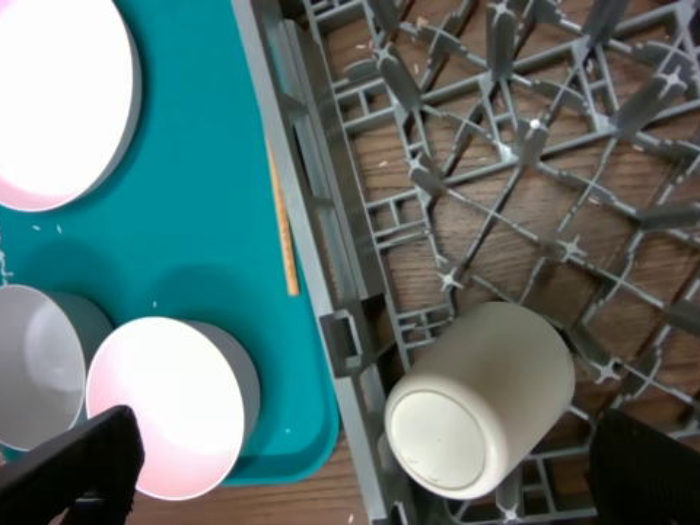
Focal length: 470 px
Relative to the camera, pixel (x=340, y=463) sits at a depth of 13 in.
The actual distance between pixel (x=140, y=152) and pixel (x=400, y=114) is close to 8 in.
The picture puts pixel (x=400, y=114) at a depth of 11 in.
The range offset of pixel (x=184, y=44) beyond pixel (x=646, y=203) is 3 in.
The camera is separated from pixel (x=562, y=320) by 11 in.
